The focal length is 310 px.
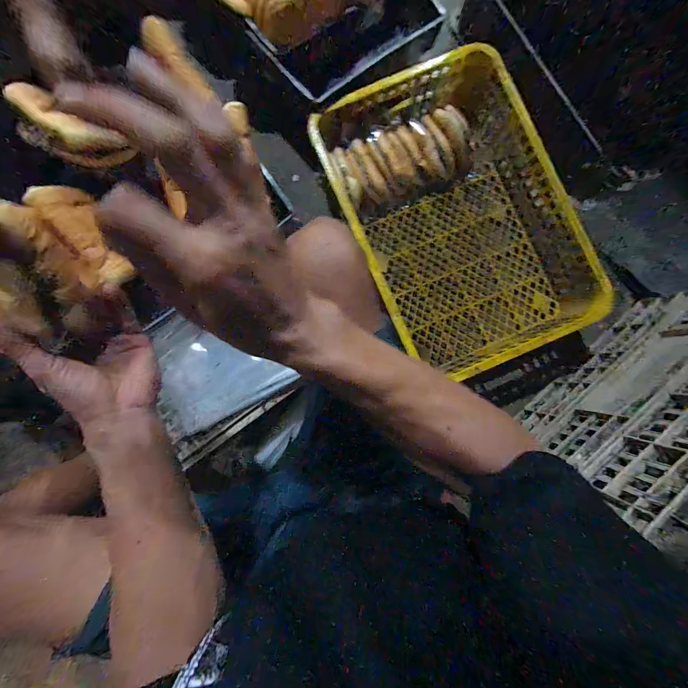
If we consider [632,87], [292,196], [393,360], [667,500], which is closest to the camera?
[393,360]

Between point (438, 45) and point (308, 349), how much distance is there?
3.336ft

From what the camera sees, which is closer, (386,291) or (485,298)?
(386,291)

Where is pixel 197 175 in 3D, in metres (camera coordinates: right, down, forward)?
(-0.069, -0.079, 0.147)

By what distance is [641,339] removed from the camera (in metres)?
0.64

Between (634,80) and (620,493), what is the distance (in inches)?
27.65

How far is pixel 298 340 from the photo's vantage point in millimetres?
200

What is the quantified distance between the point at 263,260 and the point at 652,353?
0.76m

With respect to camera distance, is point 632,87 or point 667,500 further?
point 632,87

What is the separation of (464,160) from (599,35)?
28.5 cm

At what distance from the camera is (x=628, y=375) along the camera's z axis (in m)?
0.57

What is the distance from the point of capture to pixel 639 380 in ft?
1.78

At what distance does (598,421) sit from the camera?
1.769 feet

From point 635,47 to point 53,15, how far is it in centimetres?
87.8

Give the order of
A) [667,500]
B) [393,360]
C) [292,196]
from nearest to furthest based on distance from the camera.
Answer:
1. [393,360]
2. [667,500]
3. [292,196]

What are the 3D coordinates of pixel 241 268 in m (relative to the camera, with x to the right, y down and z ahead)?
(-0.054, -0.040, 0.165)

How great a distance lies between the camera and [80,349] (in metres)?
0.26

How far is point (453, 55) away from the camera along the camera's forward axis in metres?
0.63

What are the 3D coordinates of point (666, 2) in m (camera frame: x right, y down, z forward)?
(0.511, -0.542, 0.496)

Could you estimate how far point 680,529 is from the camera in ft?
1.09

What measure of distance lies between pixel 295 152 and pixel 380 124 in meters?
0.21

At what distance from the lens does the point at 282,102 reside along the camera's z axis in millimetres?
709
